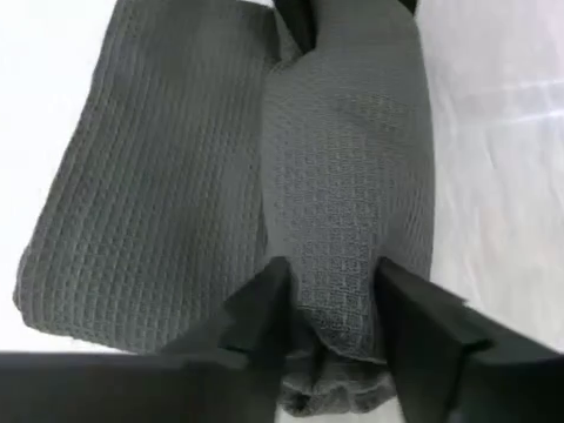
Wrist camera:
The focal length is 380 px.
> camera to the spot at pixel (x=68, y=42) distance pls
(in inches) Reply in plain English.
The distance from the camera to the spot at pixel (x=68, y=42) is 9.0 inches.
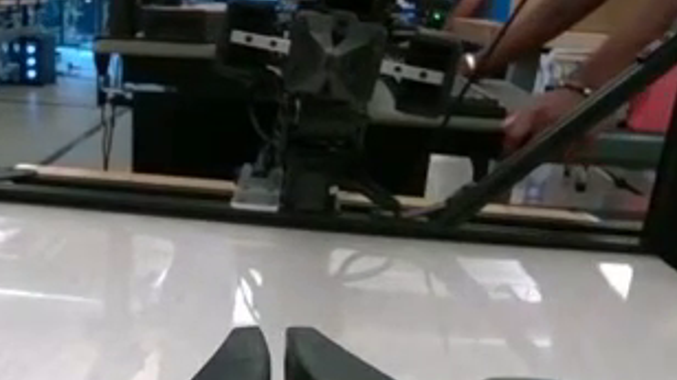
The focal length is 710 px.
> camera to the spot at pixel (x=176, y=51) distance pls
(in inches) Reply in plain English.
The distance from the camera to the spot at pixel (x=176, y=51) is 47.4 inches.
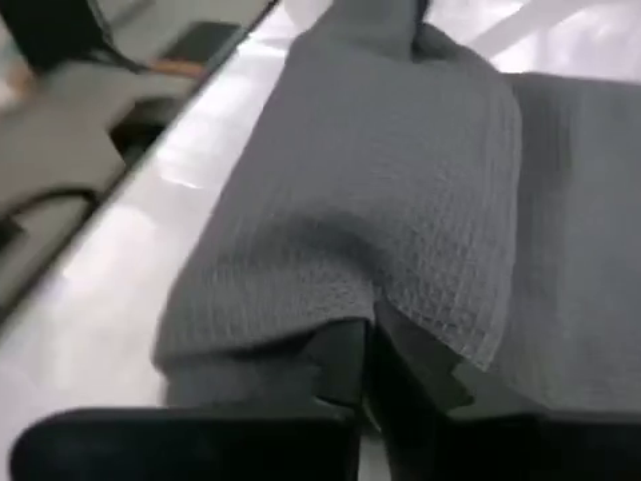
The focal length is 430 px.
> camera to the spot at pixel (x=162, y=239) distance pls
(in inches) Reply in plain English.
The distance from the camera to the spot at pixel (x=162, y=239) is 6.6 inches.
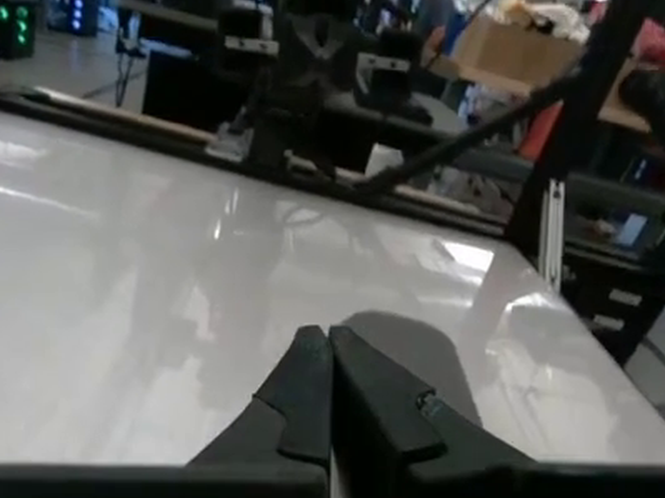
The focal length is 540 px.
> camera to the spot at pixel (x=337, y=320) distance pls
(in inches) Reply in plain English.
The distance from the camera to the spot at pixel (x=337, y=320) is 18.0 inches.
